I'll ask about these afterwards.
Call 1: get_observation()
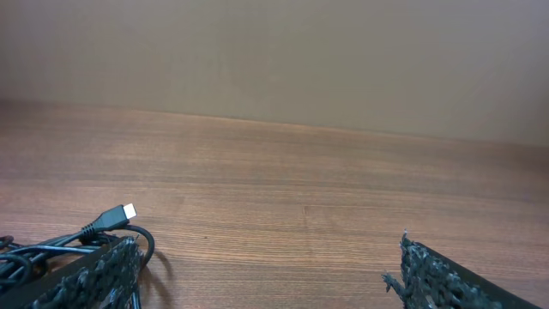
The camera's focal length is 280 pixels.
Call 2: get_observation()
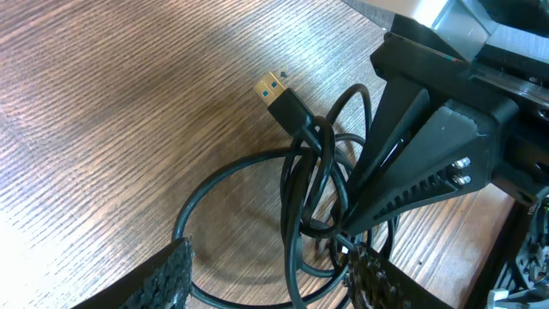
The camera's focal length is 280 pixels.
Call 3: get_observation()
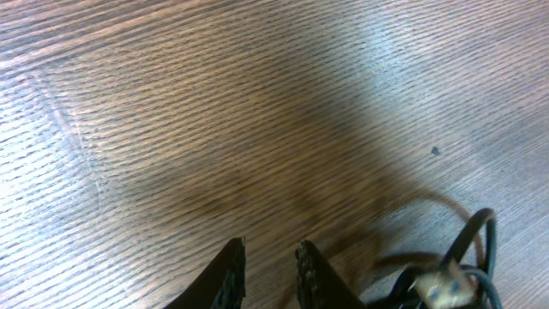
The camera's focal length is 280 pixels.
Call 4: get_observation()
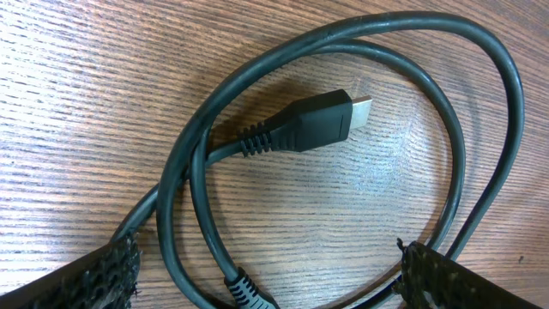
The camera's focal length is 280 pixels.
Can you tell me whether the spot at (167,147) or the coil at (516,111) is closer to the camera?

The spot at (167,147).

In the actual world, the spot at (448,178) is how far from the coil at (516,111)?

Approximately 4.7 centimetres.

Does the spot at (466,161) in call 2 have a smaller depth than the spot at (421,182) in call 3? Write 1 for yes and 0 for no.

1

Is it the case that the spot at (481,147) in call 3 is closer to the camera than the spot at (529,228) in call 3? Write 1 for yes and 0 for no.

1

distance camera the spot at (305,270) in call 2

Approximately 20.8 centimetres.

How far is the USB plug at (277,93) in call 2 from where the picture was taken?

Approximately 13.5 centimetres.

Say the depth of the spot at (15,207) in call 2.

Approximately 13.6 centimetres.

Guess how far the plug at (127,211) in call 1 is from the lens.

Approximately 28.8 centimetres.

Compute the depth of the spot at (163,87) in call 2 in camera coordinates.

Approximately 16.9 centimetres.

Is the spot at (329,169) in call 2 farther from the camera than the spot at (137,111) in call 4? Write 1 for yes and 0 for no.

1

